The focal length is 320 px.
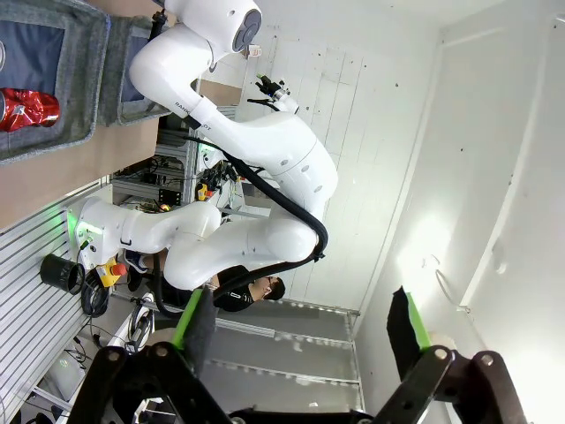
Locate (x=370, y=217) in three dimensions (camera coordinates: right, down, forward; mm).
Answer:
(1052, 26, 3922)

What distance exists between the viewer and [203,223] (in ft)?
2.697

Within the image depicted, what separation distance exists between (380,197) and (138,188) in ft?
9.370

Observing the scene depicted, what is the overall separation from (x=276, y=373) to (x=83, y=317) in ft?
8.923

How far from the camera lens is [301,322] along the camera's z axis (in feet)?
13.022

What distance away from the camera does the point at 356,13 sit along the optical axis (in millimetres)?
3129

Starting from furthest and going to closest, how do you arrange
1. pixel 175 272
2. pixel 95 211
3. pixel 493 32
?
pixel 493 32, pixel 95 211, pixel 175 272

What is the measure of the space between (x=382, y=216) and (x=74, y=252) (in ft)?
11.857

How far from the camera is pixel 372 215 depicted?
12.830 feet

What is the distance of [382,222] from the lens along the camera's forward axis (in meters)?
3.912

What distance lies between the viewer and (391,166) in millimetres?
3682

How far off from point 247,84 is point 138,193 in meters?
2.211

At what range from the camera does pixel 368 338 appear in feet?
12.229

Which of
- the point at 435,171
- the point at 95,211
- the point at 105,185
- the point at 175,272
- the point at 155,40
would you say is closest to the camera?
the point at 155,40

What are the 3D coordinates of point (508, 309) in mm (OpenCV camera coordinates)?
(1402, 591, 1614)

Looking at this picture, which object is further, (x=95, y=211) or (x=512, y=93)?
(x=512, y=93)

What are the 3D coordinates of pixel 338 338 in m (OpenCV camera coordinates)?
(0.671, 1.580, 3.878)

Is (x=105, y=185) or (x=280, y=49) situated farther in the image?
(x=280, y=49)

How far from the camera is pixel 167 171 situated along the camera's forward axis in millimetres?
2058

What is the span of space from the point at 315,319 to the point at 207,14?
4.132 m

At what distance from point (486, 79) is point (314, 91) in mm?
1923

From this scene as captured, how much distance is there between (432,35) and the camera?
3.103 m

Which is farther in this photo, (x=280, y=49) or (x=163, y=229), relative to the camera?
(x=280, y=49)
